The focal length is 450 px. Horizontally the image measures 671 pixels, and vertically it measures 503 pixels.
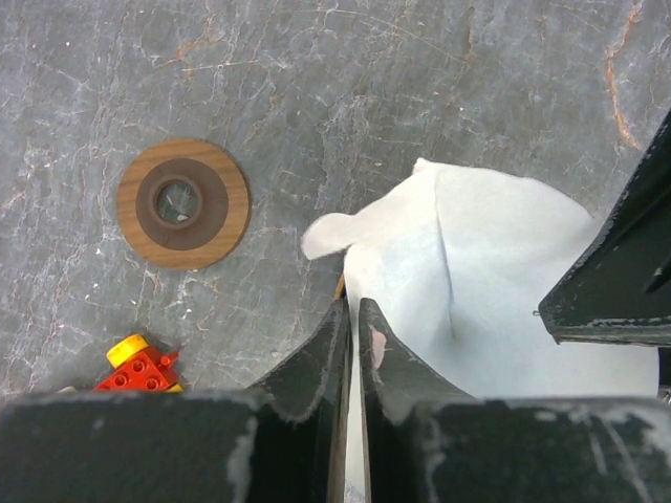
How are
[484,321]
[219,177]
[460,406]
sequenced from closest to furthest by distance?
[460,406]
[484,321]
[219,177]

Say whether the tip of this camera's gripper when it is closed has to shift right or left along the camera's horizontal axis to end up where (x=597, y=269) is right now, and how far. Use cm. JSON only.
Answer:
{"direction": "right", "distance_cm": 6.7}

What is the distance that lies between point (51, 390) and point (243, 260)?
0.586 ft

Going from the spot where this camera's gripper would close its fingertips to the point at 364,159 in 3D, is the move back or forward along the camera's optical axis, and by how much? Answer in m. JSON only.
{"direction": "forward", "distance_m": 0.207}

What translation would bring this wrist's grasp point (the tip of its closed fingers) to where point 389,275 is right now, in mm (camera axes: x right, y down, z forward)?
(12, -11, 2)

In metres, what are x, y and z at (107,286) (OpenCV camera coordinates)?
(-0.176, 0.027, 0.360)

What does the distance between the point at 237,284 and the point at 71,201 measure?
0.145 metres

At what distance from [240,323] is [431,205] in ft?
0.778

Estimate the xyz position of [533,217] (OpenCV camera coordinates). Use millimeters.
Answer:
(69, -12, 155)

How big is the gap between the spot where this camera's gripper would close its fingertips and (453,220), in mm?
47

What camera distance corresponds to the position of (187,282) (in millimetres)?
358

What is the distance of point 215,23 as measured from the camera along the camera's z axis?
363 mm

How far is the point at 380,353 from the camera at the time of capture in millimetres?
97

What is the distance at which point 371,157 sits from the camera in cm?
35.6

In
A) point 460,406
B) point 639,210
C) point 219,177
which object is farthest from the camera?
point 219,177

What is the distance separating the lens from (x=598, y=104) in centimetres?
35.2

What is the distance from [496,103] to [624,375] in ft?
0.886

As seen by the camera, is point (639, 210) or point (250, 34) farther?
point (250, 34)

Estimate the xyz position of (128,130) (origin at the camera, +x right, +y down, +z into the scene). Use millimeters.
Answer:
(-162, -95, 363)

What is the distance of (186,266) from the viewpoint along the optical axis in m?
0.347

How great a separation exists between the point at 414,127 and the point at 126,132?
0.226 m

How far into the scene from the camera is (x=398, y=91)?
0.357 meters

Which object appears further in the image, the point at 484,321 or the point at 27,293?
the point at 27,293

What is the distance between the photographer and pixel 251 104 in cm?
36.0

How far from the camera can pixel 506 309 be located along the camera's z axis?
0.531 ft

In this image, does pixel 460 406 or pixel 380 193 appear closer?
pixel 460 406

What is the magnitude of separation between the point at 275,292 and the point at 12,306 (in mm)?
204
